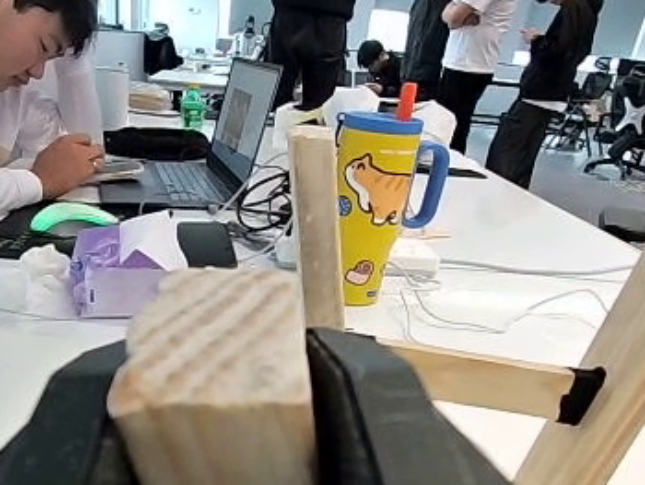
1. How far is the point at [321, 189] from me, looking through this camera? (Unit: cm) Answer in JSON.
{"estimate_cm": 18.9}
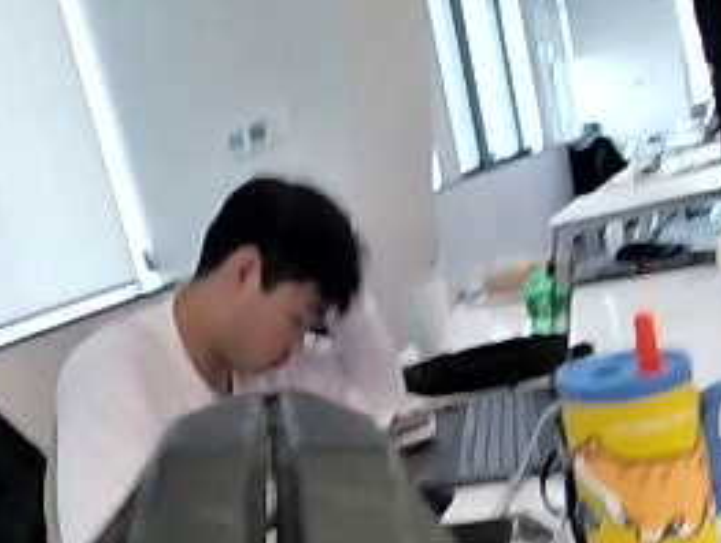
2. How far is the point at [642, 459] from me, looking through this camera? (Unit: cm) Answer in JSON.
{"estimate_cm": 53.3}
